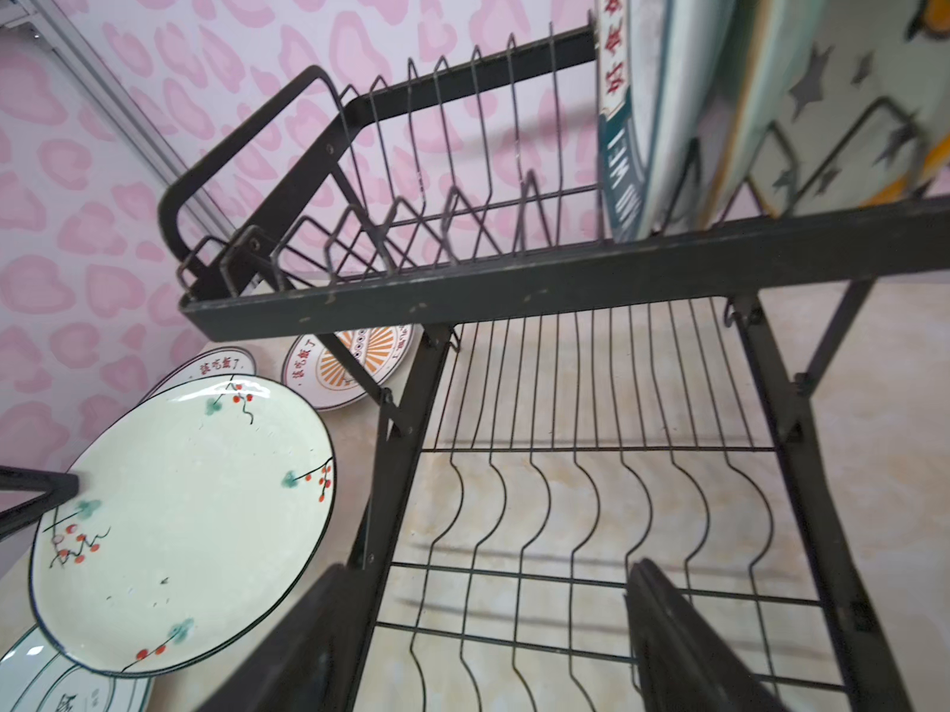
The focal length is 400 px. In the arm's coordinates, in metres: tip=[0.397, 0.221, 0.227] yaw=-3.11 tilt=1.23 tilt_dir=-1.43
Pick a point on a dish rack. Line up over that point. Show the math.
Dish rack: pixel (535, 280)
Spot straight below the gripper: (585, 684)
Error right in the image: about 0.025 m (as if seen from straight overhead; perspective puts the point's pixel left of the landing spot)
Error up in the image: about 0.068 m
Image right, in the arm's axes = (cos(yaw), sin(yaw)) = (cos(-3.11), sin(-3.11)) = (-1.000, -0.032)
Image up, in the arm's axes = (-sin(yaw), cos(yaw)) = (0.032, -1.000)
Move = error right * image right + error up * image up = 0.025 * (-1.000, -0.032) + 0.068 * (0.032, -1.000) = (-0.023, -0.069) m
Target = tip + move = (0.397, 0.221) + (-0.023, -0.069) = (0.374, 0.152) m
Distance to move = sqrt((-0.023)^2 + (-0.069)^2) = 0.073 m
Already lined up (within 0.02 m)? 0.073 >= 0.02, so no
